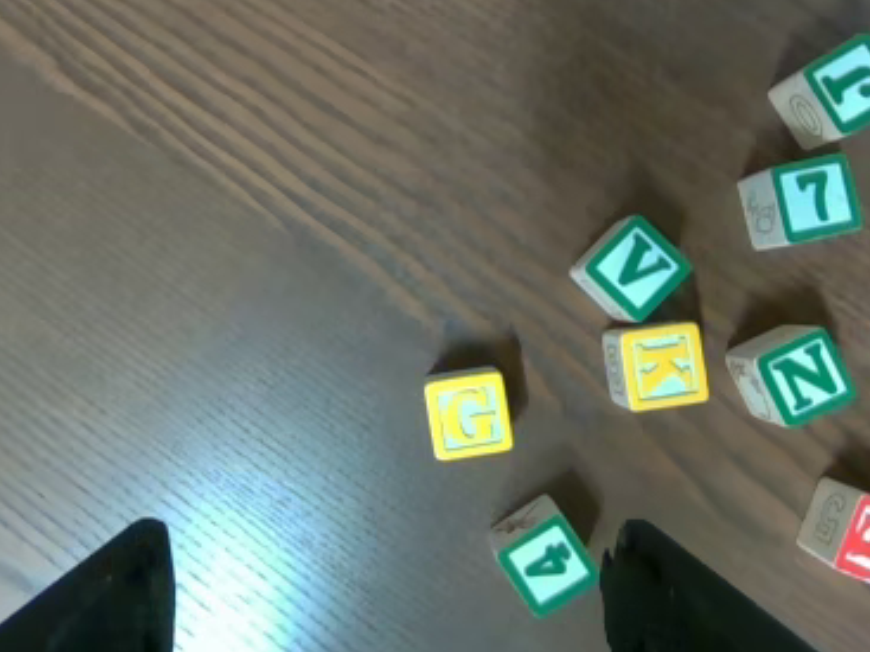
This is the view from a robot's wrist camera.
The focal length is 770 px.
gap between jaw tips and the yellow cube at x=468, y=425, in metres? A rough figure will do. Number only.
0.20
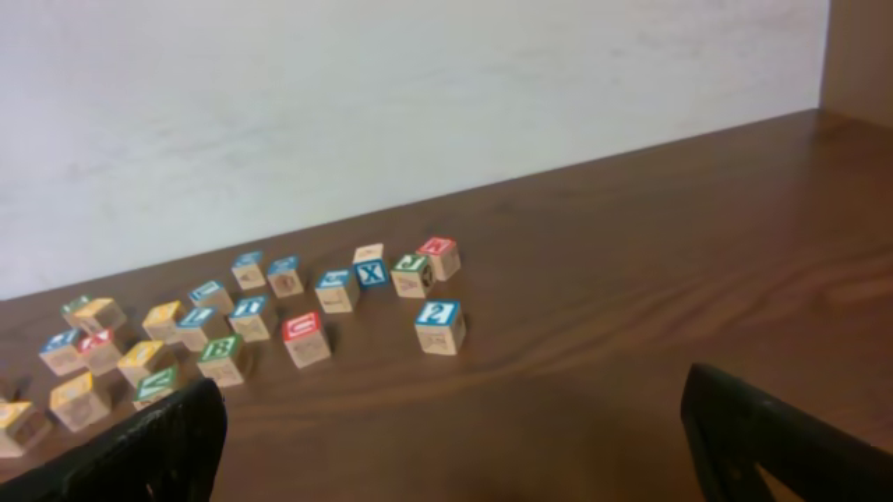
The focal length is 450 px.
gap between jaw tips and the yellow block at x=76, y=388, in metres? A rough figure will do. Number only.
0.42
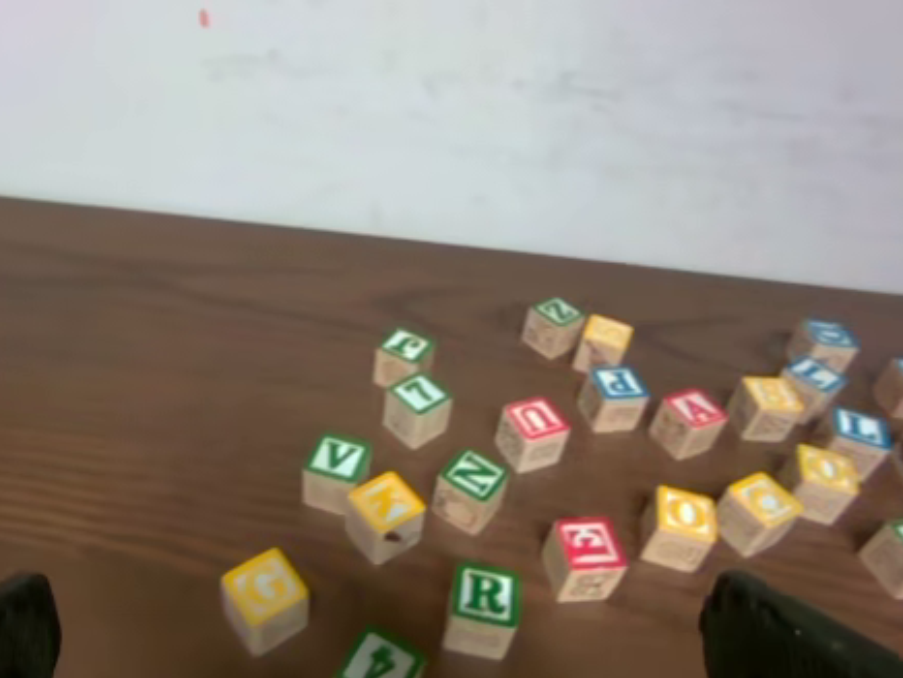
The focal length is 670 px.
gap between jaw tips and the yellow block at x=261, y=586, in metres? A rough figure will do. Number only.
0.23
